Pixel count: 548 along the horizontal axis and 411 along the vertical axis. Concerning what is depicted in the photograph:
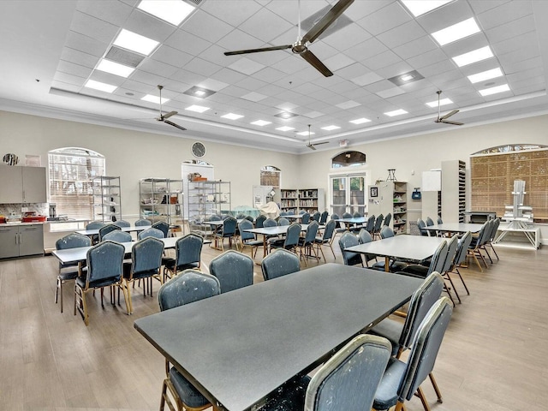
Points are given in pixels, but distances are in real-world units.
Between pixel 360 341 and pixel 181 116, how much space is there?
8.23 m

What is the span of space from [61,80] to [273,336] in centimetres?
667

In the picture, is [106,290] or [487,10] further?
[106,290]

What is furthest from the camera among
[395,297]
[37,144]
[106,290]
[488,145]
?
[488,145]

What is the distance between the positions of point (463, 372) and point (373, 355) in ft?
6.31

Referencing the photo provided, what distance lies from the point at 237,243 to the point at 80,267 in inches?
210

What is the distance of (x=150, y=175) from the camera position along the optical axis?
9.03 meters

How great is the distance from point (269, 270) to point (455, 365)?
1717 millimetres

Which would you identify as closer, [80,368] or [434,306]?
[434,306]

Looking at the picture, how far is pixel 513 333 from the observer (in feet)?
9.70

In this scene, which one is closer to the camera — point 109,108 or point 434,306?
point 434,306

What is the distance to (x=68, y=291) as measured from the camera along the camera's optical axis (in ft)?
14.6

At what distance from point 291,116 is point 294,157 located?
5074mm

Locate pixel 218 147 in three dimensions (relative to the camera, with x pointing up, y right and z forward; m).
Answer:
(2.09, -2.00, 10.70)

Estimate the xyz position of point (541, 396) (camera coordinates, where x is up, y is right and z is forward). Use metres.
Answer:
(-1.33, 1.86, 2.06)

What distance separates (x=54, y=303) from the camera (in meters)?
3.90

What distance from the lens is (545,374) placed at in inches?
90.1

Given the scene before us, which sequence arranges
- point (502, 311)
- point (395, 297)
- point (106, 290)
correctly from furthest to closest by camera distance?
point (106, 290) → point (502, 311) → point (395, 297)

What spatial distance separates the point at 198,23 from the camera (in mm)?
3918

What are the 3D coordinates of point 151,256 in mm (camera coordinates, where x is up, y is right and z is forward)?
(-642, -1538, 3730)

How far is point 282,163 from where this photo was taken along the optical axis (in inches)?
508

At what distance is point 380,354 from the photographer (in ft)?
3.41

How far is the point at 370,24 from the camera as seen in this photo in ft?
13.1
